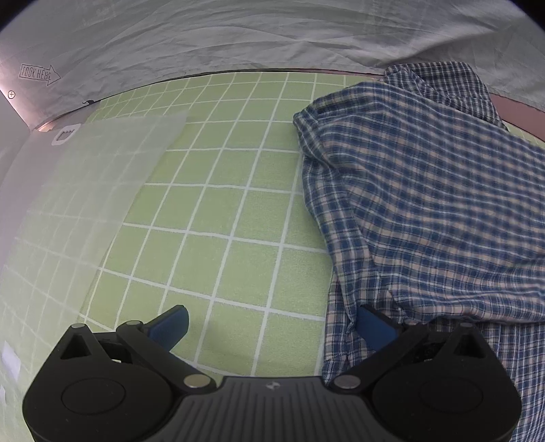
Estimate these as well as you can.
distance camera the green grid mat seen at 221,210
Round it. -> ~20 centimeters.
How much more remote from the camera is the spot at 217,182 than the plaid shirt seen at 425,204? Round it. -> ~4 centimeters.
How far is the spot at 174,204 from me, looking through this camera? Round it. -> ~20 centimeters.
